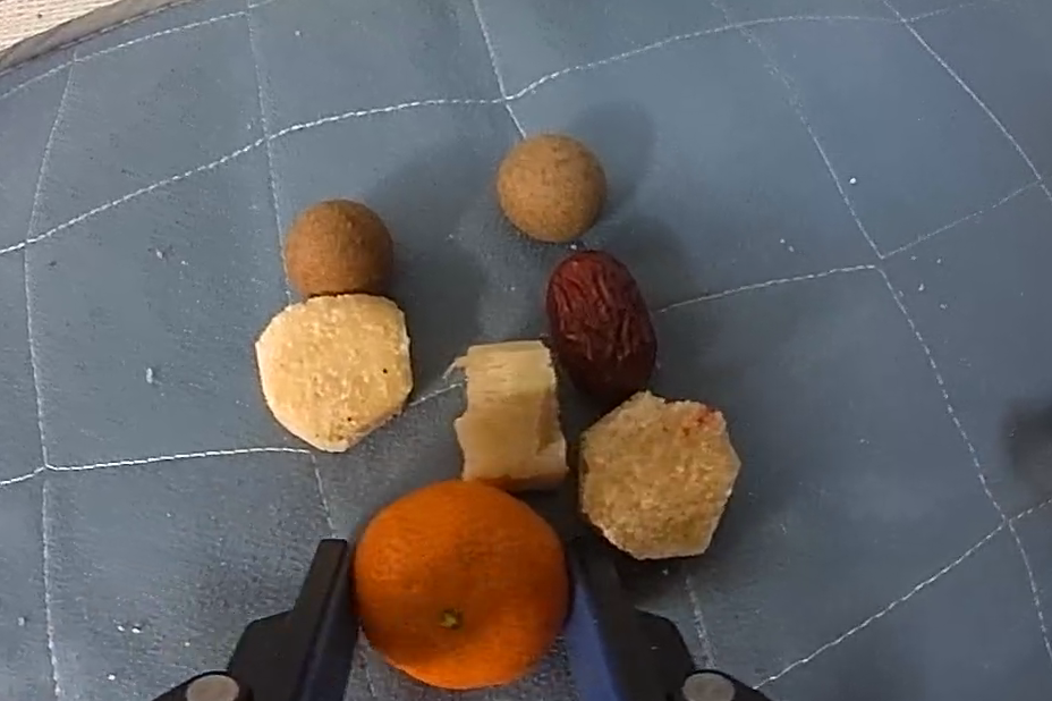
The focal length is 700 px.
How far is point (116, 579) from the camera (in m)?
0.124
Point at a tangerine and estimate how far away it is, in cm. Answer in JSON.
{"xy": [457, 568], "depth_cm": 10.2}
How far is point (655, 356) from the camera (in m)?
0.129
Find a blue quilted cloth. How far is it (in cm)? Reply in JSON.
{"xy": [930, 205], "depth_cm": 13.5}
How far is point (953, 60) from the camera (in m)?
0.152
